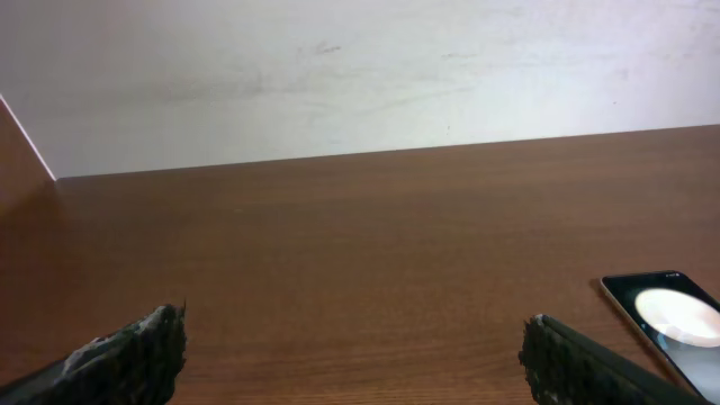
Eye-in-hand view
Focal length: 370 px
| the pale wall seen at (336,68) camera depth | 55.9 cm |
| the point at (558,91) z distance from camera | 57.3 cm |
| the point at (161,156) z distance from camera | 63.7 cm |
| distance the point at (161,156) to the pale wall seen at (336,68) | 34.6 cm |
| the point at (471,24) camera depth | 52.5 cm |
